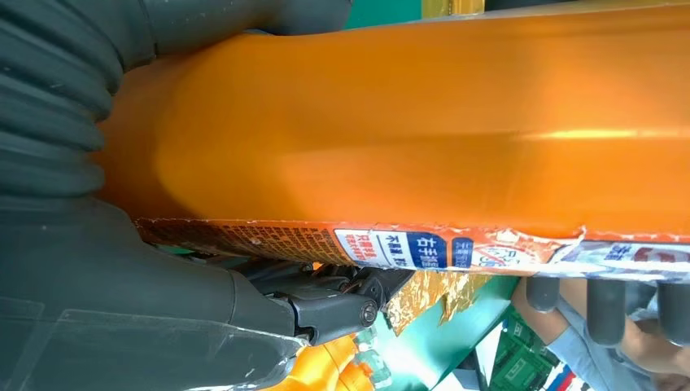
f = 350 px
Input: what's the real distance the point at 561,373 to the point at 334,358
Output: 2341 millimeters
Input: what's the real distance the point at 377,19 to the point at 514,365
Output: 2405 millimeters
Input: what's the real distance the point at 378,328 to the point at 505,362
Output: 2095 millimeters
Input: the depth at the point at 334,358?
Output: 339 millimeters
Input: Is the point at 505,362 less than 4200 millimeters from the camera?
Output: yep
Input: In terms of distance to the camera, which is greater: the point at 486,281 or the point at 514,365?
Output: the point at 514,365
